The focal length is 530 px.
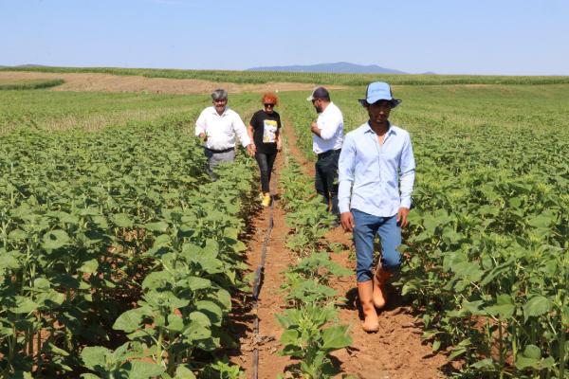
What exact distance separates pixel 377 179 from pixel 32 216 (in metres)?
2.76

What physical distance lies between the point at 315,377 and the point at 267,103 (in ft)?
19.1

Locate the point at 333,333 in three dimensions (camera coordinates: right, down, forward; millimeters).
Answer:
(314, 930, 3396)

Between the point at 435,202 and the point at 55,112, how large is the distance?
28601mm

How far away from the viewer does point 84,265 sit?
376 centimetres

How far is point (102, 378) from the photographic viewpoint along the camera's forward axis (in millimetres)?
2738

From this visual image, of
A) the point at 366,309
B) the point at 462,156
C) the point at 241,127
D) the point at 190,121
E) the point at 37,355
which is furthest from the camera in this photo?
the point at 190,121

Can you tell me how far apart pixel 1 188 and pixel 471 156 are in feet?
24.8

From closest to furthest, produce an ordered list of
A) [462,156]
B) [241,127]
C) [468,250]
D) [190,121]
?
[468,250] < [241,127] < [462,156] < [190,121]

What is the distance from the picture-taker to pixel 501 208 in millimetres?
6070

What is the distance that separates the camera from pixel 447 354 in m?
4.34

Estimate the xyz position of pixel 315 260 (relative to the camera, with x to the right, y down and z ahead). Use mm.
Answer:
(281, 645, 4824)

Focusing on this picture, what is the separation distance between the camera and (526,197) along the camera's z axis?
5492mm

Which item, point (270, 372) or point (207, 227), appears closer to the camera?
point (270, 372)

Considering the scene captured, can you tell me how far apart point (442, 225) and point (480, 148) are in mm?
6357

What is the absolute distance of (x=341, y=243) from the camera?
7145 mm

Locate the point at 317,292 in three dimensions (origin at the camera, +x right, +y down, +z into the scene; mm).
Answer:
(263, 828, 4250)

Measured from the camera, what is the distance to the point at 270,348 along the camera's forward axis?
14.9ft

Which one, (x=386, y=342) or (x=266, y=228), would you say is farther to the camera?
(x=266, y=228)

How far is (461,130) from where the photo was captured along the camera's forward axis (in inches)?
773

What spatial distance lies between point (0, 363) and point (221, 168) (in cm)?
509

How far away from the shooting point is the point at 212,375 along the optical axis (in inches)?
152

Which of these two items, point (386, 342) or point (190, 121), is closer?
point (386, 342)
